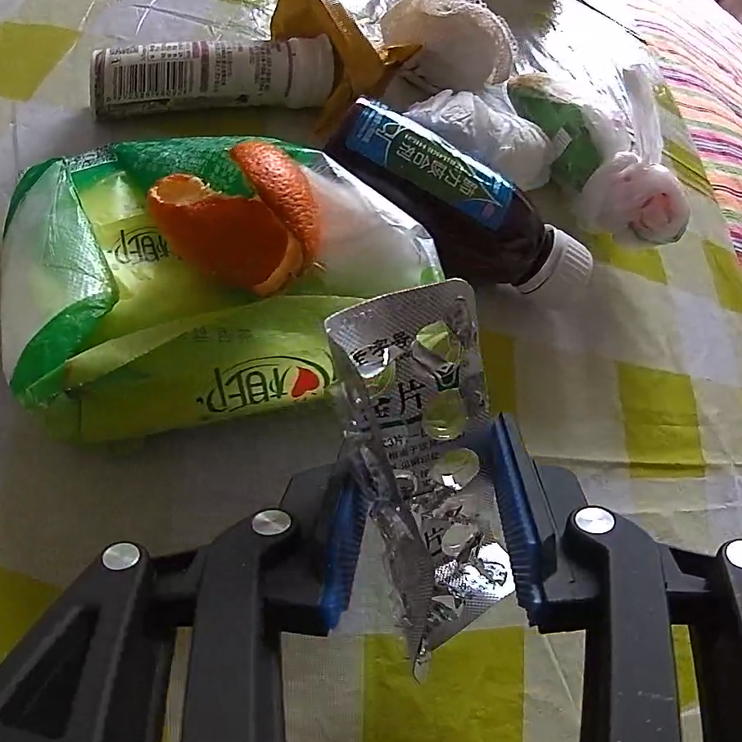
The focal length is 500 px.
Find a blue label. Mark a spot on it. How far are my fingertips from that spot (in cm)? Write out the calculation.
Where the fingertips would meet: pixel (431, 431), depth ≈ 13.1 cm
Blue label: pixel (398, 144), depth ≈ 16.3 cm
Forward = object depth - fingertip depth = 16.3 - 13.1 = 3.2 cm
Right of the fingertips ≈ -1.1 cm
Down from the fingertips ≈ -8.7 cm
Straight-line distance = sqrt(forward^2 + right^2 + down^2) = sqrt(3.2^2 + (-1.1)^2 + (-8.7)^2) = 9.3 cm
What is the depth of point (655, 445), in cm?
20.9
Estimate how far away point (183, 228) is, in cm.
10.9
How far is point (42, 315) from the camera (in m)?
0.096
